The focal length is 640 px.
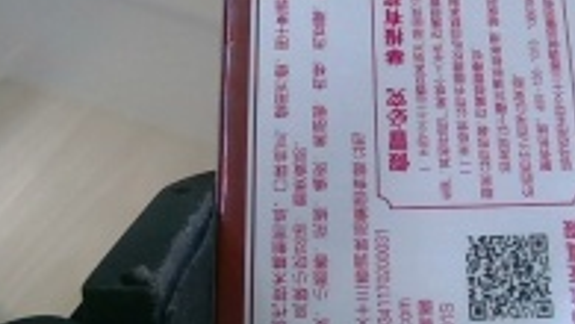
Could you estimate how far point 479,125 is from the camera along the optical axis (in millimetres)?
87

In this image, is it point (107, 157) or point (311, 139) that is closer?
point (311, 139)

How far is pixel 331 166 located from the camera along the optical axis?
0.291 feet

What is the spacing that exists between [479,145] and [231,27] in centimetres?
4.0

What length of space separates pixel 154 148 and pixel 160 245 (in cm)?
18.2

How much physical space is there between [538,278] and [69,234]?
7.17 inches

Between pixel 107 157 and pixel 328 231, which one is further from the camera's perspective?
pixel 107 157

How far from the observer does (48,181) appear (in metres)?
0.24

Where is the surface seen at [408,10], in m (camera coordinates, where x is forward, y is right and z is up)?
(0.093, 0.018, 0.022)

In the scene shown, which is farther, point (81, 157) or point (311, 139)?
point (81, 157)

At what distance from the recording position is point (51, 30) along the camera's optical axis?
0.24 m

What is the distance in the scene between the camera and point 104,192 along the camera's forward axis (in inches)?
9.49

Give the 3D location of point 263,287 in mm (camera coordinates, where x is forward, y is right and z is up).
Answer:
(86, -3, -17)

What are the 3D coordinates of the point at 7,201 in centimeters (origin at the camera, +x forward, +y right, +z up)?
(23.8, -9.7, -1.4)

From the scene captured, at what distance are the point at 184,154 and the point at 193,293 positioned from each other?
7.03 inches

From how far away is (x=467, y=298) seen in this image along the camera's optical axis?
0.08 meters

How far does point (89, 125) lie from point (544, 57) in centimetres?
20.7

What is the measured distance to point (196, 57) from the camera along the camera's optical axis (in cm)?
22.0

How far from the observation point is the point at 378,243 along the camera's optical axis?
8.5 centimetres

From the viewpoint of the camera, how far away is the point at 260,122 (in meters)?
0.09
